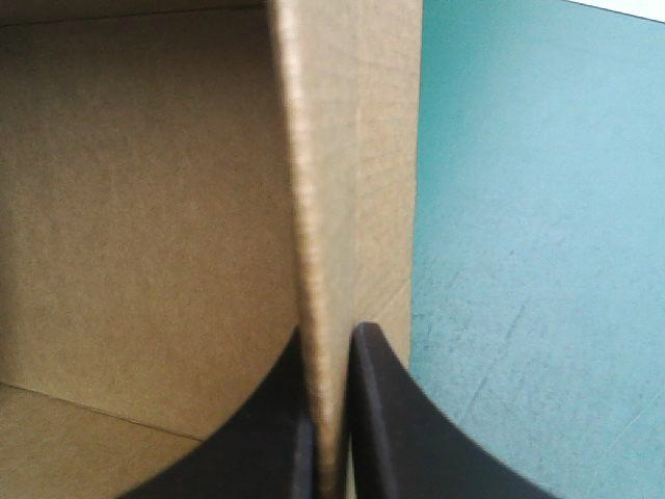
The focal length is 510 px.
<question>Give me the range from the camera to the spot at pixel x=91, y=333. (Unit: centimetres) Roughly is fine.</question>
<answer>21 cm.</answer>
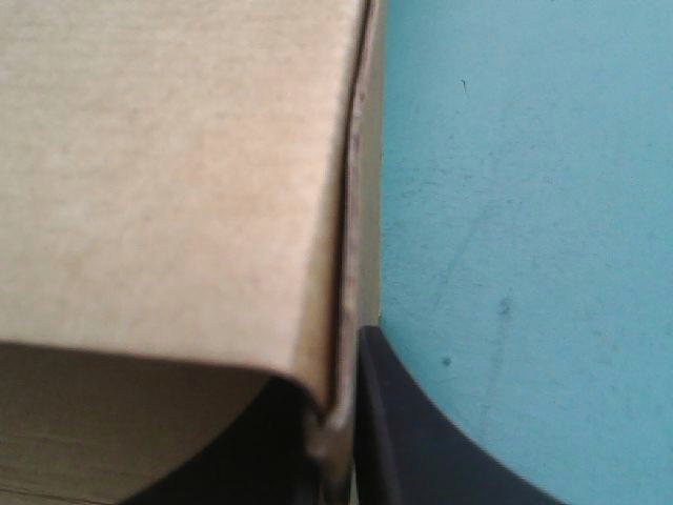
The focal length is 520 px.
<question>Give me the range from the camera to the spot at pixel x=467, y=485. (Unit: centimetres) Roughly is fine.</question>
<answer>6 cm.</answer>
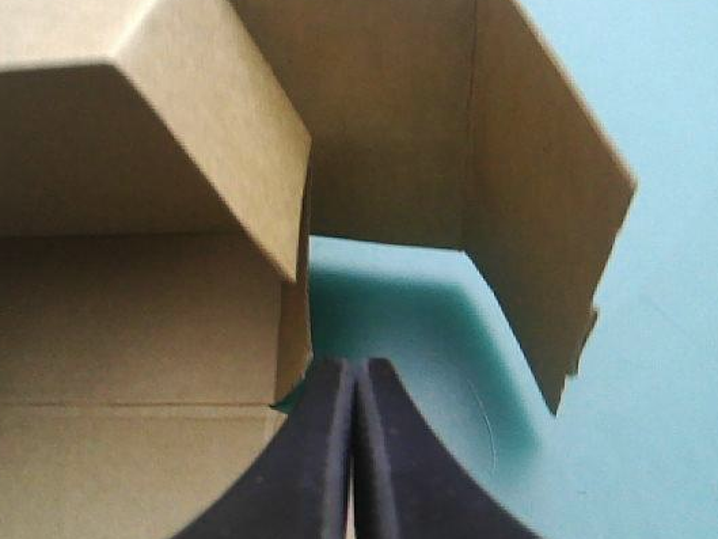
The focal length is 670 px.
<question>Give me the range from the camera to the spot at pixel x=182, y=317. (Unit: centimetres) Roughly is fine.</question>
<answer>39 cm.</answer>
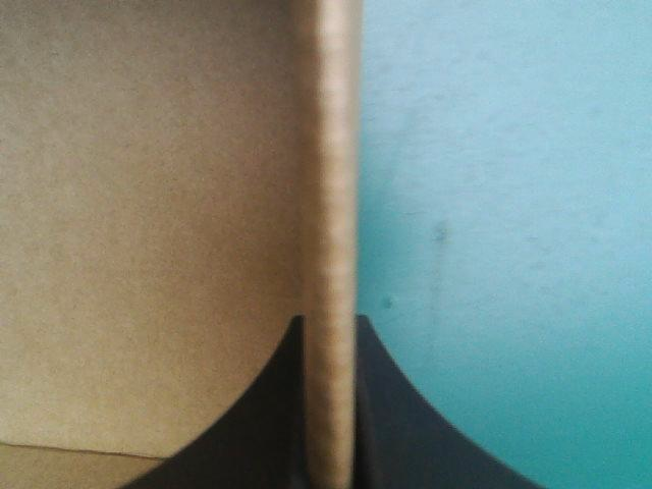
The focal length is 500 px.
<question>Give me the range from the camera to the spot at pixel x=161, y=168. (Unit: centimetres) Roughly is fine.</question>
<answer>16 cm.</answer>
